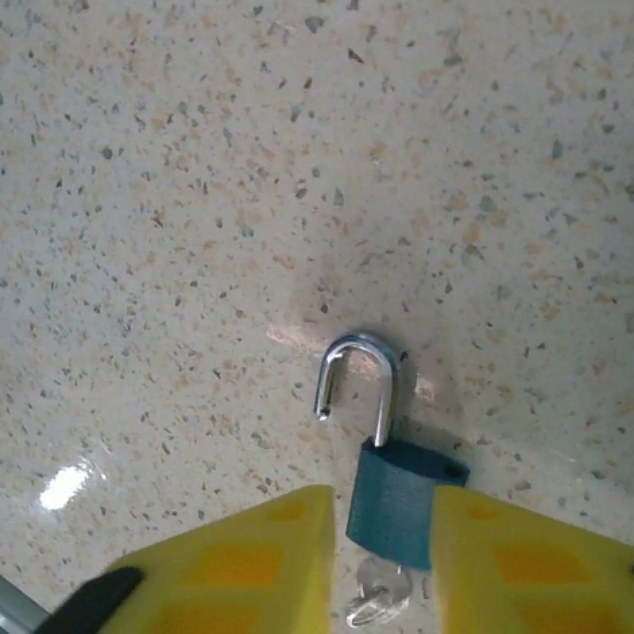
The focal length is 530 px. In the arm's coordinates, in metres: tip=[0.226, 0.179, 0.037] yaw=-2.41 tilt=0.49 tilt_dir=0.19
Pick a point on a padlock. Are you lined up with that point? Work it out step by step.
Padlock: pixel (399, 499)
Spot straight below the gripper: (431, 449)
Offset right in the picture: about -0.004 m
Offset up in the picture: about -0.009 m
Picture right, in the arm's axes = (cos(yaw), sin(yaw)) = (cos(-2.41), sin(-2.41)) = (-0.744, -0.668)
Picture up, in the arm's axes = (-sin(yaw), cos(yaw)) = (0.668, -0.744)
Move = offset right * picture right + offset up * picture up = -0.004 * (-0.744, -0.668) + (-0.009) * (0.668, -0.744) = (-0.003, 0.009) m
Goal = tip + move = (0.226, 0.179) + (-0.003, 0.009) = (0.223, 0.188) m
Distance to move = sqrt((-0.003)^2 + 0.009^2) = 0.009 m
Lined up (within 0.02 m)? 0.009 < 0.02, so yes
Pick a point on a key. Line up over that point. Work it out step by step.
Key: pixel (377, 604)
Spot straight below the gripper: (431, 449)
Offset right in the picture: about -0.016 m
Offset up in the picture: about -0.050 m
Picture right, in the arm's axes = (cos(yaw), sin(yaw)) = (cos(-2.41), sin(-2.41)) = (-0.744, -0.668)
Picture up, in the arm's axes = (-sin(yaw), cos(yaw)) = (0.668, -0.744)
Move = offset right * picture right + offset up * picture up = -0.016 * (-0.744, -0.668) + (-0.050) * (0.668, -0.744) = (-0.021, 0.048) m
Goal = tip + move = (0.226, 0.179) + (-0.021, 0.048) = (0.205, 0.227) m
Distance to move = sqrt((-0.021)^2 + 0.048^2) = 0.052 m
Lined up already (within 0.02 m)? 0.052 >= 0.02, so no
